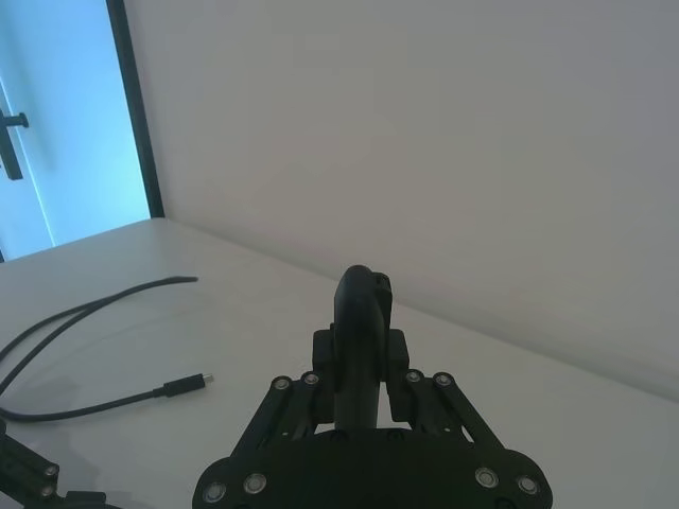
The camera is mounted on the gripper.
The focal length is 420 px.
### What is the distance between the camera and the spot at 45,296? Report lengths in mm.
523

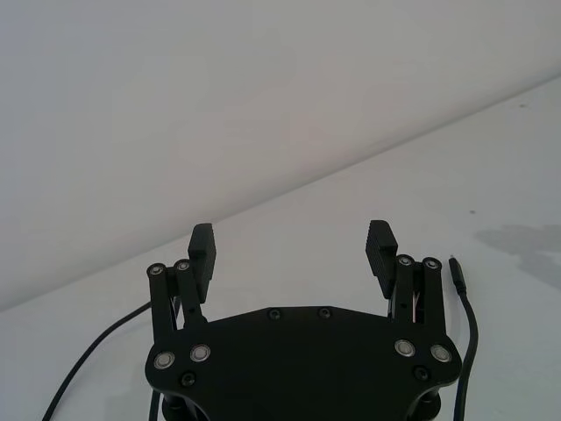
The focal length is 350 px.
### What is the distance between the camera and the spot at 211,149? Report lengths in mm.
444

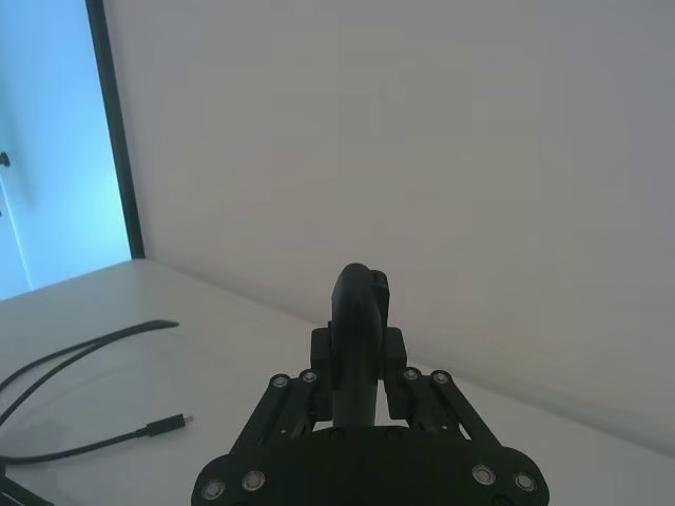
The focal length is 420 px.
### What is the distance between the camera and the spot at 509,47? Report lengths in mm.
327

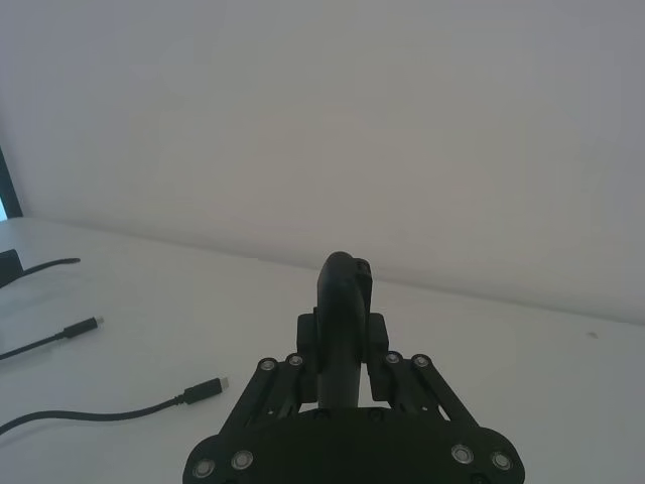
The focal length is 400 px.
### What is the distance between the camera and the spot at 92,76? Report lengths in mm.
590

